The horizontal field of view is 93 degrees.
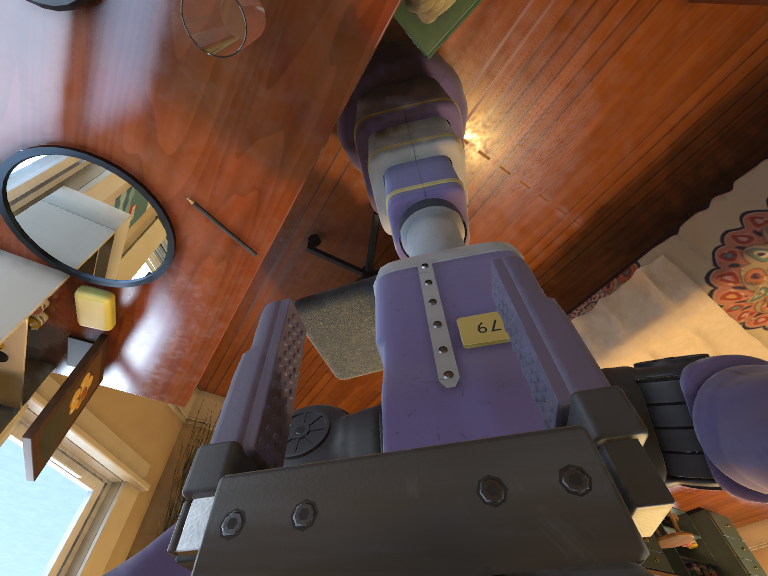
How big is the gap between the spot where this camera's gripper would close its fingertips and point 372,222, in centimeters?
139.1

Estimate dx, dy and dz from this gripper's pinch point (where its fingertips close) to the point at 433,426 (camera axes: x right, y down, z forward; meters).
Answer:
(0.034, 0.101, 0.146)

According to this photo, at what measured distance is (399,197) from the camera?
64.1 cm

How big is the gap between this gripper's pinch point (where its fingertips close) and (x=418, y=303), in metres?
0.281

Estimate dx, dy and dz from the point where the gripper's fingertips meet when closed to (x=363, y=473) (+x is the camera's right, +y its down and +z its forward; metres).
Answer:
(-0.007, 0.030, -0.065)

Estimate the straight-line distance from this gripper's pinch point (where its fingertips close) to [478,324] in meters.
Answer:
0.246

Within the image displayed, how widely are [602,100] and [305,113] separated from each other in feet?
4.010

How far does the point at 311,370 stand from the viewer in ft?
7.234

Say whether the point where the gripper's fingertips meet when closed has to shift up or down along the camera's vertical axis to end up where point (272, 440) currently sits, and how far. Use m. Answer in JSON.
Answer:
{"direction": "down", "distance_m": 0.037}

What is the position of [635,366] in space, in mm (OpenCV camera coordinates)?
(222, 69, 324)

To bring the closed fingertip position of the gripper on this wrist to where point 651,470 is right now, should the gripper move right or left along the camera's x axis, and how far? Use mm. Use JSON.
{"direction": "right", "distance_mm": 45}

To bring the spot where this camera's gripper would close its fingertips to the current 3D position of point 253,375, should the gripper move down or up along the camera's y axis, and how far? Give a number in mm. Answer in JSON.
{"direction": "down", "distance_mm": 21}

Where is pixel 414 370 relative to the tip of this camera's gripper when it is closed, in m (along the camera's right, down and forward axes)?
(0.024, 0.071, 0.200)

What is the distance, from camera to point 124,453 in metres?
1.647

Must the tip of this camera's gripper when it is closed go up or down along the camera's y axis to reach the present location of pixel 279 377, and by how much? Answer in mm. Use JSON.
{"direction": "down", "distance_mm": 23}

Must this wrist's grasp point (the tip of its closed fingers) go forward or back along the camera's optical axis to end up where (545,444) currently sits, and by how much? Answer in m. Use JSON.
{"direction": "back", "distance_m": 0.068}

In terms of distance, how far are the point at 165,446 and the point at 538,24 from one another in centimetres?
247.6

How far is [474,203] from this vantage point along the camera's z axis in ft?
5.100

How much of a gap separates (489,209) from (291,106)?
114.9 cm

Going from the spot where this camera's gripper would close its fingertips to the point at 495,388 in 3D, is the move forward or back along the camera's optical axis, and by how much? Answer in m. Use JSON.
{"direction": "forward", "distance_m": 0.154}
